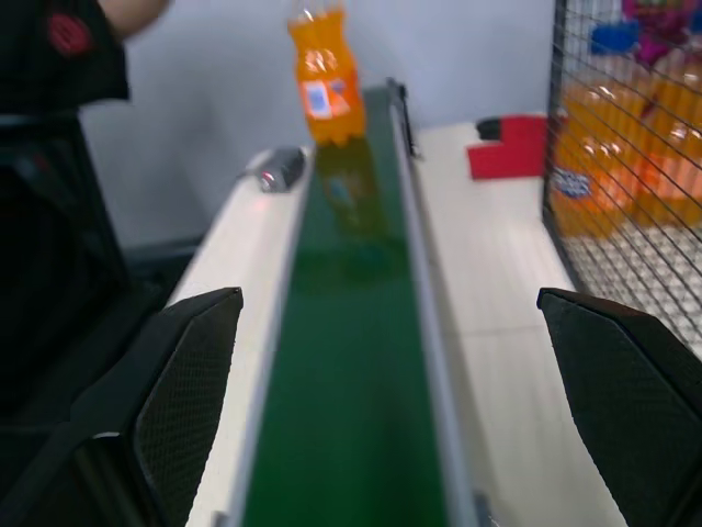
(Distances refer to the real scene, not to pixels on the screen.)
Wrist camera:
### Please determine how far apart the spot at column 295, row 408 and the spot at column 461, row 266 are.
223 mm

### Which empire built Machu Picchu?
Machu Picchu was built by the Inca Empire.

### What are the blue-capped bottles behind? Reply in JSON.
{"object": "blue-capped bottles", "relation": "behind", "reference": "black wire mesh"}

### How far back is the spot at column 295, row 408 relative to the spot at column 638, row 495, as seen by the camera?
129 mm

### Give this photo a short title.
Orange drink at the conveyor's end

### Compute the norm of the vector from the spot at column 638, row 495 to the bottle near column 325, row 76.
449 mm

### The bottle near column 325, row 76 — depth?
445 mm

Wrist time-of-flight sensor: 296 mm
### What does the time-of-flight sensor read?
296 mm

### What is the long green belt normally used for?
It is normally used to carry items along from one end to the other.

